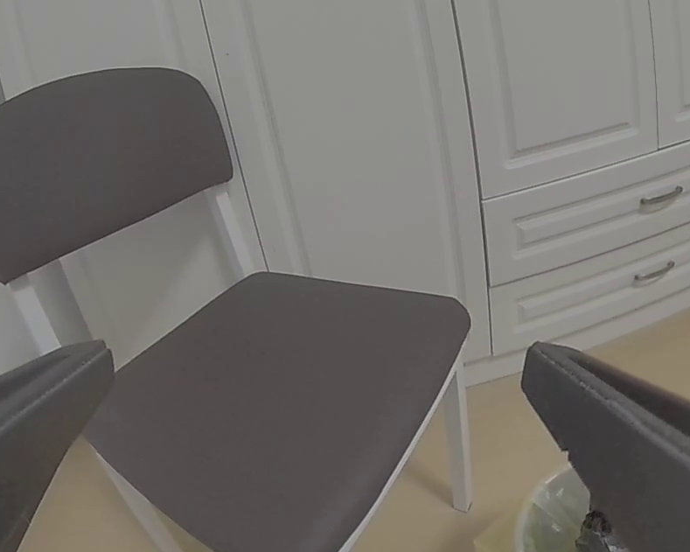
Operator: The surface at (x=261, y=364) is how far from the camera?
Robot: 54.8 cm
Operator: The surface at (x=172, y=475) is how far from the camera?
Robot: 42.2 cm
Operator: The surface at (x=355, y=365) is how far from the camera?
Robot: 51.8 cm
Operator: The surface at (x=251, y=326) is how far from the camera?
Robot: 61.9 cm
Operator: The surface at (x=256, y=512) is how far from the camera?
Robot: 37.8 cm
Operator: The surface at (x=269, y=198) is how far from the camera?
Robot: 75.9 cm
